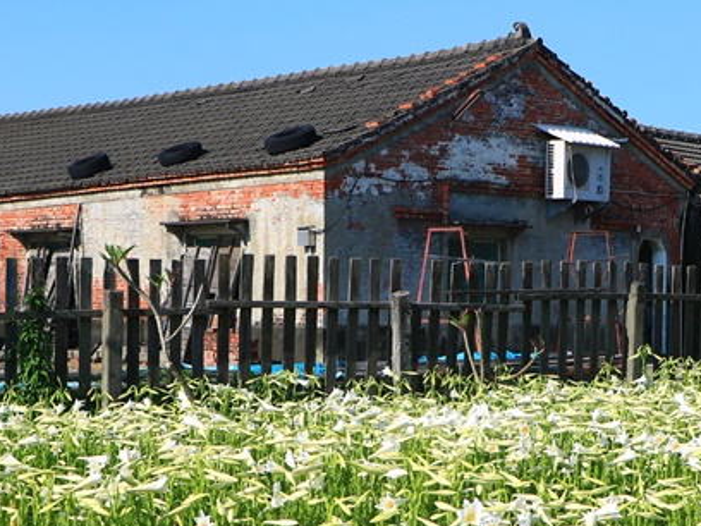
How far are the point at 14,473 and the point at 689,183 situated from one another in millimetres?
19894

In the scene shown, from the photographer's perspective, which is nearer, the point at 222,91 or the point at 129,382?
the point at 129,382

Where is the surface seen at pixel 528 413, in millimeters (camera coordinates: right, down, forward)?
(853, 720, 6096)

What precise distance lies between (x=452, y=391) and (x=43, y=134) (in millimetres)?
19918

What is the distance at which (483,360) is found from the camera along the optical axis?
11438mm

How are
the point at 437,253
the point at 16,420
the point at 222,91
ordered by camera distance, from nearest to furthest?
1. the point at 16,420
2. the point at 437,253
3. the point at 222,91

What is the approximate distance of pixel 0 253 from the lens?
78.1 feet

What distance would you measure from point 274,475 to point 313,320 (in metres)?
5.92

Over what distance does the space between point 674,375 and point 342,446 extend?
18.2ft

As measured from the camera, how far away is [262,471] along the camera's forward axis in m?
4.92

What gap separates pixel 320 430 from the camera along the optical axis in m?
5.99

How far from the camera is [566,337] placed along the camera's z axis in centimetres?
1209

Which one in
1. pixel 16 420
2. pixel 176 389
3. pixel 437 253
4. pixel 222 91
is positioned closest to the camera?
pixel 16 420

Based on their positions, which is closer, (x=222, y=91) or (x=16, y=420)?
(x=16, y=420)

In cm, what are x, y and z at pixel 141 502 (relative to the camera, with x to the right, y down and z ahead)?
(-78, 89, 478)

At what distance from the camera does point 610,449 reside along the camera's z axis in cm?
565

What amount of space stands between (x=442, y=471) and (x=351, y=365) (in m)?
6.03

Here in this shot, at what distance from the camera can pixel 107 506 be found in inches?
175

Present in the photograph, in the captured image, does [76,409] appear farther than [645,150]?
No

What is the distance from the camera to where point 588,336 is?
12.8m

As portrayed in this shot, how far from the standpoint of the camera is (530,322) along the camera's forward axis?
39.1ft

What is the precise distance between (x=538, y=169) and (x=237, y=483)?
16451 mm

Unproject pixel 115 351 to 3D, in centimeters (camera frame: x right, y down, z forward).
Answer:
(-170, 65, 949)
